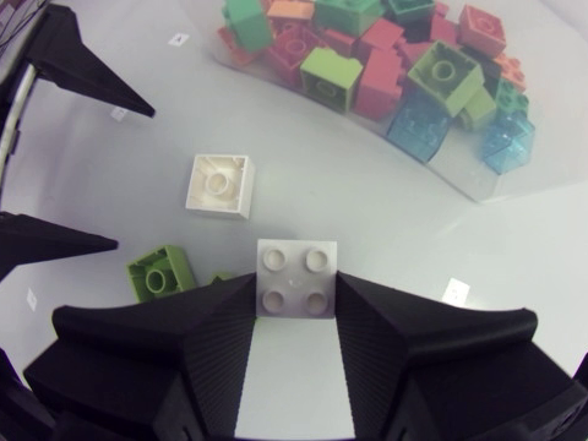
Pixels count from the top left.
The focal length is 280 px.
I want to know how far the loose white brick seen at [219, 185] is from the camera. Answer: It's about 14.5 centimetres away.
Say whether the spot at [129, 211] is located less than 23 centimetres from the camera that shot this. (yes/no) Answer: Yes
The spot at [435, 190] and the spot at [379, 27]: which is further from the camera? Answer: I'd go with the spot at [435, 190].
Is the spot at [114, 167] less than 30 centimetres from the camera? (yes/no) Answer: Yes
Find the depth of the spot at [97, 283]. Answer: Somewhere near 16.3 centimetres.
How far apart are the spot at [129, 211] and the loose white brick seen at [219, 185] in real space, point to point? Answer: It's about 8.0 centimetres.
